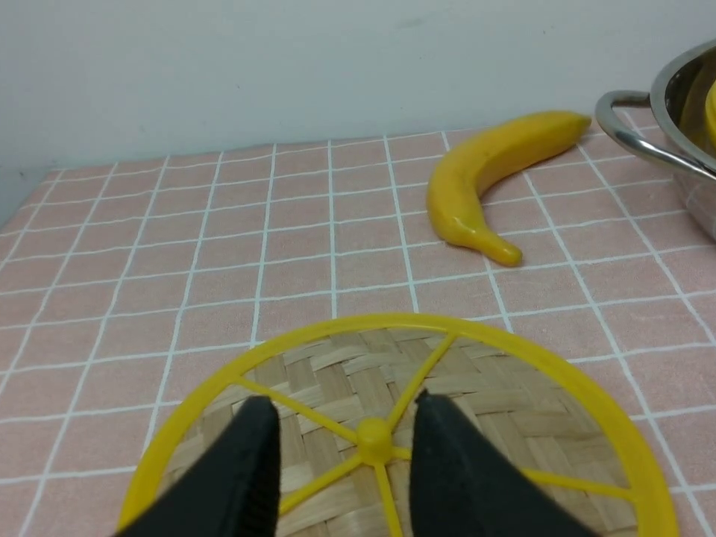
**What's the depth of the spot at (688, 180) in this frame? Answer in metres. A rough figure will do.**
0.36

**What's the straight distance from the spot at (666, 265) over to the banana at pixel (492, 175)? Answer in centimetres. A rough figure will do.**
13

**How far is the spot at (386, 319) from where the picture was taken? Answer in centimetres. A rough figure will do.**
36

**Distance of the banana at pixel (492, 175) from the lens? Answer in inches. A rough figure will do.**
18

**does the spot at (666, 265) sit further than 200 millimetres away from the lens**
Yes.

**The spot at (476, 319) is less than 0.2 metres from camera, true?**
No.

